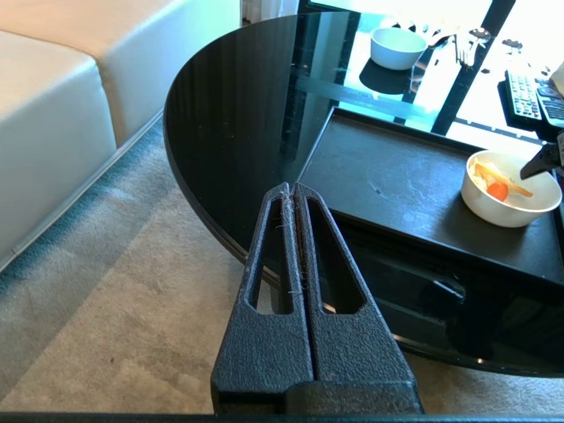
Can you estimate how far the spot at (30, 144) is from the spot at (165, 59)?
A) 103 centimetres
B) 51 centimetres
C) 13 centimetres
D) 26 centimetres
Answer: B
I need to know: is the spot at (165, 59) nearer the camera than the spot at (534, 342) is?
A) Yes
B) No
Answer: B
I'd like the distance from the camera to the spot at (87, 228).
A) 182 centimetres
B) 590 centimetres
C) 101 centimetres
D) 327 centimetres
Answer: C
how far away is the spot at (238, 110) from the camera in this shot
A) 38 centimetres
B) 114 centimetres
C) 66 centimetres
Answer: C
